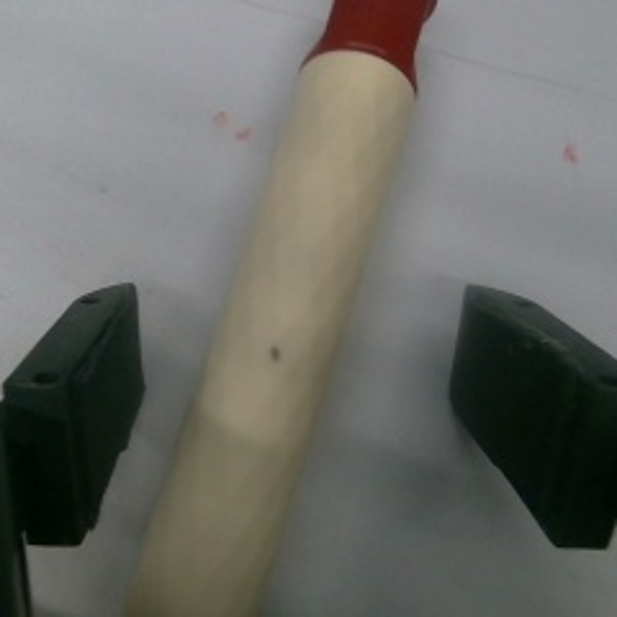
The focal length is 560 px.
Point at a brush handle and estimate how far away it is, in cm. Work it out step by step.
Pixel: (294, 281)
Edges: (232, 293), (342, 328)
Size in the image = √((342 − 232)² + (328 − 293)²) = 115 px
Actual size ≈ 2.0 cm
Distance from the camera = focal length × actual size / size in the image = 560 × 2.0 / 115 = 9.7 cm
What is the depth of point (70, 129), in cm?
12.2
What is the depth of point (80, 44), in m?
0.129
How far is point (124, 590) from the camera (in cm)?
9.8
